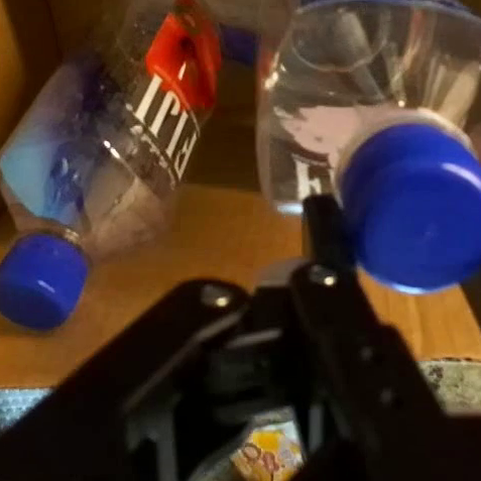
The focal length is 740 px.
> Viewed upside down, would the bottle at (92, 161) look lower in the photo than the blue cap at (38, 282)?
Yes.
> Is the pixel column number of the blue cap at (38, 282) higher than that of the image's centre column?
No.
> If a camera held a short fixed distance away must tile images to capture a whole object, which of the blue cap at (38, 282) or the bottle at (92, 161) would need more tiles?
The bottle.
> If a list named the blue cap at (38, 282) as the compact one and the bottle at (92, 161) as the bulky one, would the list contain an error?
No.
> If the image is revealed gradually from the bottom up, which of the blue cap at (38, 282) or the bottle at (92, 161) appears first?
The blue cap.
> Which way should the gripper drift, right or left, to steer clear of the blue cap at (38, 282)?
Right.
